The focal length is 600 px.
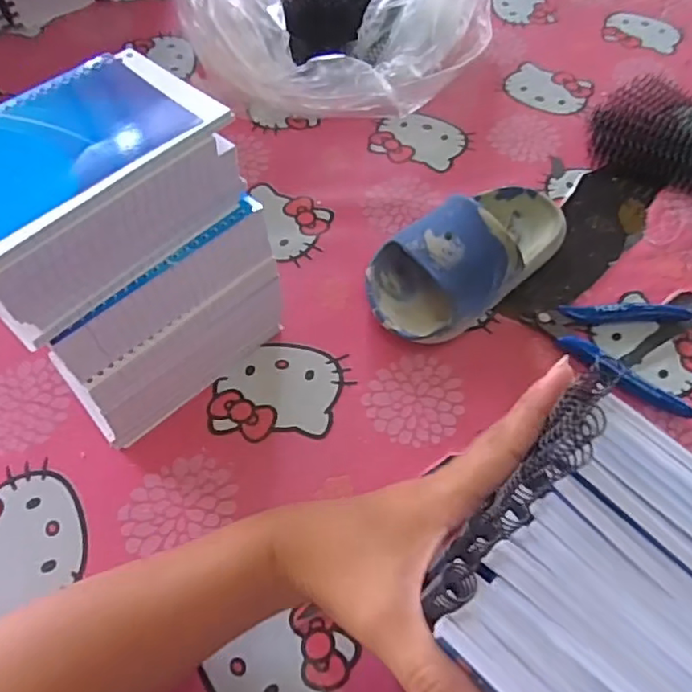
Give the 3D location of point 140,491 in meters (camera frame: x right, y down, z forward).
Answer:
(-0.123, 0.086, 0.363)

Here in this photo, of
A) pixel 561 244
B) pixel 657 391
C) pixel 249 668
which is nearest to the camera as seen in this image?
pixel 249 668

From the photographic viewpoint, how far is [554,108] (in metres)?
0.568

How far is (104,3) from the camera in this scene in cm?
61.4

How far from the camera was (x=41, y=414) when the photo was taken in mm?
385

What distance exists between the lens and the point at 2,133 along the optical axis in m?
0.270

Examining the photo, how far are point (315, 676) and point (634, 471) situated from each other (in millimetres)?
193

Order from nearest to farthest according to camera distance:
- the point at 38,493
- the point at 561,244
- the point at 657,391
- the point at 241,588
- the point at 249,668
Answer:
the point at 241,588 → the point at 249,668 → the point at 38,493 → the point at 657,391 → the point at 561,244

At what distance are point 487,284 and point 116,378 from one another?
246mm

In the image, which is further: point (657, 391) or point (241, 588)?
point (657, 391)

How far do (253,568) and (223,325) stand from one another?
0.501 feet

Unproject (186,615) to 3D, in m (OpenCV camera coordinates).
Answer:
(-0.070, 0.116, 0.268)

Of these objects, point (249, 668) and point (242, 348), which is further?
point (242, 348)

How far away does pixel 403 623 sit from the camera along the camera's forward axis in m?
0.234

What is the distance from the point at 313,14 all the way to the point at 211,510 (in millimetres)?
444

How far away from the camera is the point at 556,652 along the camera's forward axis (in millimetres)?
217

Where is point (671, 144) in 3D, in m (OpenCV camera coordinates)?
(0.296, -0.184, 0.542)

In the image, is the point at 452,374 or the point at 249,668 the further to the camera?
the point at 452,374

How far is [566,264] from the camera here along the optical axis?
1.531ft

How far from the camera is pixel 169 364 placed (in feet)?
1.164

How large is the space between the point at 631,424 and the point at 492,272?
175 millimetres

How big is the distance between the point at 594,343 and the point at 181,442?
289mm

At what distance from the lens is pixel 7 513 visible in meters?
0.351
